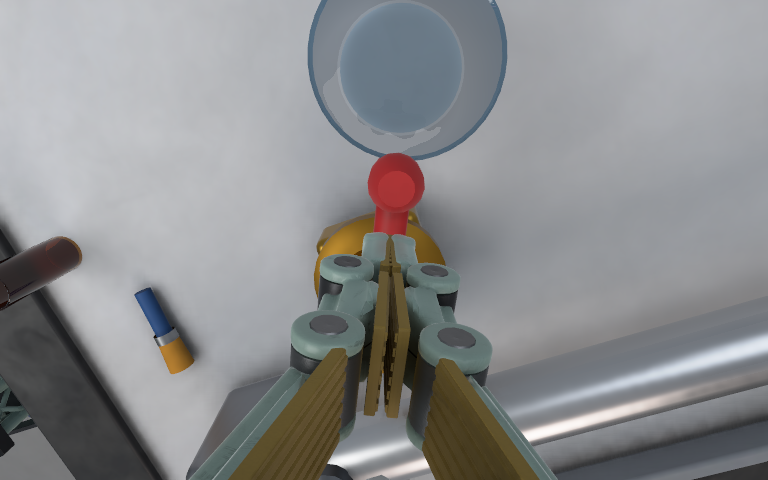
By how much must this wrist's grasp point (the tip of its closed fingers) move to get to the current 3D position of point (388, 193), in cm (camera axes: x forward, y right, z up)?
(3.8, 0.1, 4.4)

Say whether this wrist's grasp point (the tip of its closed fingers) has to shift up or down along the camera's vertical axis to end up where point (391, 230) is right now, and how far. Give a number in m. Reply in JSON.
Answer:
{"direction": "up", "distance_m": 0.024}

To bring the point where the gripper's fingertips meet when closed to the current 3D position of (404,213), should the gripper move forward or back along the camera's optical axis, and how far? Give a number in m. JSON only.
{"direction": "forward", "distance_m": 0.060}

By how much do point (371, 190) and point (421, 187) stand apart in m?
0.027

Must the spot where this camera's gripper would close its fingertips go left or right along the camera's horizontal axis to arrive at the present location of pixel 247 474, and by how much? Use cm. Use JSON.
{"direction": "left", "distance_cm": 2.5}

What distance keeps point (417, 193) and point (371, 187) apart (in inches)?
1.00

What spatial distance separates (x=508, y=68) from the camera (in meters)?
0.390

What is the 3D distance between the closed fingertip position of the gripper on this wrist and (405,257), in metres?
0.021

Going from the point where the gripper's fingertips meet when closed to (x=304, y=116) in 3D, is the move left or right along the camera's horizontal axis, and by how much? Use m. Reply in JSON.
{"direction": "left", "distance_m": 0.072}

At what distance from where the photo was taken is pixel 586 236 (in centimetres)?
43.7

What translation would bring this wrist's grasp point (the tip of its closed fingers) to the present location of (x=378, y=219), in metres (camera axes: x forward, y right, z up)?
(0.062, -0.004, 0.031)

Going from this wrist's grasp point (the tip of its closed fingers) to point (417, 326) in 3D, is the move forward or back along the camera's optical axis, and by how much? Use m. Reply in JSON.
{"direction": "back", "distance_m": 0.058}

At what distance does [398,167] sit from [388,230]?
4.2 centimetres

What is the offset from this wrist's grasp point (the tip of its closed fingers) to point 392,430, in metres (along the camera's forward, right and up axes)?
(0.182, 0.006, -0.144)

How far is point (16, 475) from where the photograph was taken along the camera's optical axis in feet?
5.518

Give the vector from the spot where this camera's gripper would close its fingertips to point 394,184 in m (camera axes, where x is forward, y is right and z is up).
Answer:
(0.036, 0.005, 0.048)

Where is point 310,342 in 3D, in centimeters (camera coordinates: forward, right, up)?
(11.9, -1.9, -2.7)

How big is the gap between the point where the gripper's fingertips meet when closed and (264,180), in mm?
257

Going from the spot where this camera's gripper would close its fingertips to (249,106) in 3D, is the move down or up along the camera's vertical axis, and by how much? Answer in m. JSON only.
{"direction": "up", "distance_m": 0.137}

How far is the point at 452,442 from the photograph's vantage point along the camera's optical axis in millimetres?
110
